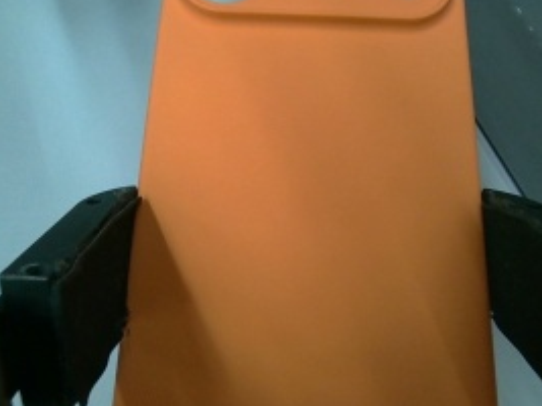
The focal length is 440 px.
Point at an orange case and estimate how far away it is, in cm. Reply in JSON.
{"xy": [307, 303], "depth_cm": 7.8}
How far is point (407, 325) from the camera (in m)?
0.08
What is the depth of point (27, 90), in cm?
17.4
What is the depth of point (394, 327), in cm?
7.7
